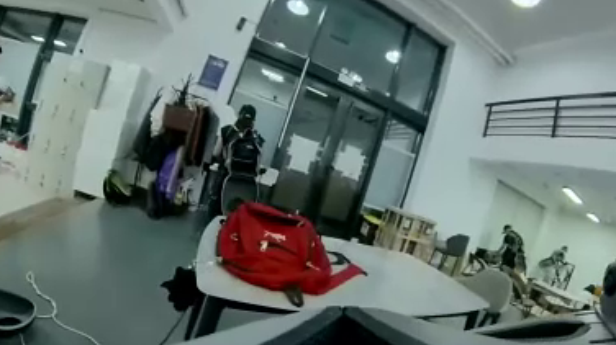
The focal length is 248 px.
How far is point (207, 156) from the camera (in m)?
2.899
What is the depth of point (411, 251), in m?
3.199
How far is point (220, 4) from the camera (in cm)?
282.2
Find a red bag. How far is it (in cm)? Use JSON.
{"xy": [277, 251], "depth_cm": 72.4}
